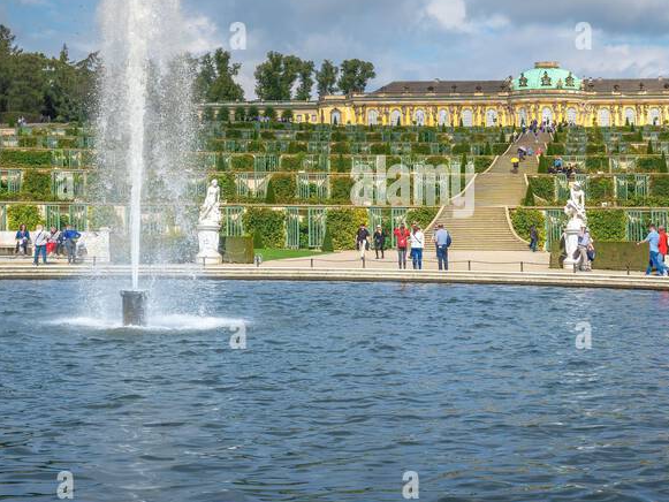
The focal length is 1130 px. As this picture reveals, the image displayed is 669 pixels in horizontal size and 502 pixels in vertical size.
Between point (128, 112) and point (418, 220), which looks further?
point (418, 220)

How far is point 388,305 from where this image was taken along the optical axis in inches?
1190

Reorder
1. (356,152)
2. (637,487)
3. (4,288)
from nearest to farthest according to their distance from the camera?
(637,487), (4,288), (356,152)

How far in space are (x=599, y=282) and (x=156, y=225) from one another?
28.6 metres

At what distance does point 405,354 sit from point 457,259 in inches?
1221

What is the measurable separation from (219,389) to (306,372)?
6.61 feet

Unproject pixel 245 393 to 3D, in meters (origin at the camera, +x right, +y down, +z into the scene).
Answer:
(-1.28, 2.08, 16.60)

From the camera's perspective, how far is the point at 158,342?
73.1 ft

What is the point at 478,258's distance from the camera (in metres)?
52.2

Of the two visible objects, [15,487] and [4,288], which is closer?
[15,487]

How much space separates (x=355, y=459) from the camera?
40.6 feet

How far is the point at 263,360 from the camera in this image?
19791 mm

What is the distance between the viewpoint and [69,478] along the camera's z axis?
11.7 m

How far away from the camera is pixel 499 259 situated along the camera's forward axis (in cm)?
5095

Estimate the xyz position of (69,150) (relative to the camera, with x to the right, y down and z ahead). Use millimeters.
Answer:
(-16191, -6194, 70429)

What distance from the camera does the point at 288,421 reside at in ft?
47.5

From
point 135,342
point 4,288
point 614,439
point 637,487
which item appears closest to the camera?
point 637,487

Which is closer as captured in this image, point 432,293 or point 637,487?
point 637,487

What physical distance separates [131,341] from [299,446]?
10.0 metres

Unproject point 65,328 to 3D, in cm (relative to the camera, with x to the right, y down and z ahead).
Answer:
(-572, 166, 2450)

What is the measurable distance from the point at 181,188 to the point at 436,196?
50.9ft

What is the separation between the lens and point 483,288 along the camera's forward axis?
36327 millimetres

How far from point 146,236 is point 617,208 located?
23889 mm
